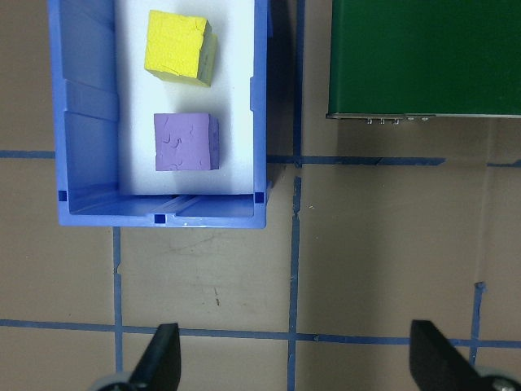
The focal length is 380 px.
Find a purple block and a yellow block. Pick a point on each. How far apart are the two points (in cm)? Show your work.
Purple block: at (186, 142), depth ≈ 39.6 cm
Yellow block: at (178, 46), depth ≈ 38.3 cm
Gap in the image plane ≈ 9.5 cm
Depth gap = 39.6 − 38.3 = 1.3 cm
Straight-line distance = √(gap in the image plane² + depth gap²) = √(9.5² + 1.3²) = 9.6 cm
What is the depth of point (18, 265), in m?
0.524
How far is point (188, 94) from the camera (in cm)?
44.8
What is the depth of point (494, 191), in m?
0.468
